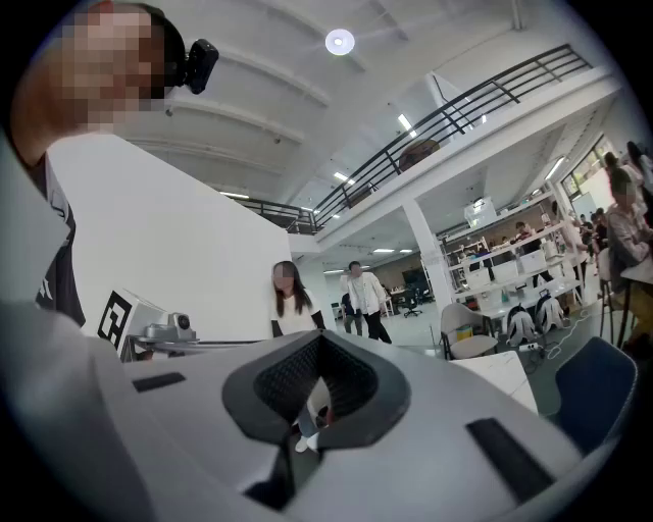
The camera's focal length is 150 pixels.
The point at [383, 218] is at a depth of 105.0in.
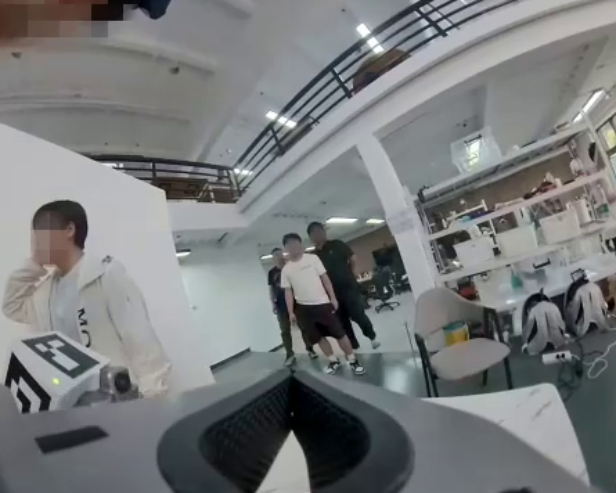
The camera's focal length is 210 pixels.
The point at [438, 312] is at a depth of 47.8in.
